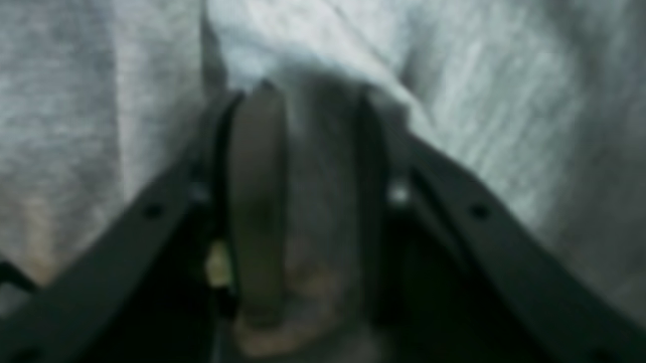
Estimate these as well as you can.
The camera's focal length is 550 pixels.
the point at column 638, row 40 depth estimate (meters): 0.100
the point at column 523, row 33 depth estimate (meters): 0.107
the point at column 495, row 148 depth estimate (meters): 0.109
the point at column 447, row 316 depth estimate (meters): 0.079
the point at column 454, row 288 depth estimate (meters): 0.076
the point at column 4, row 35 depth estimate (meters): 0.107
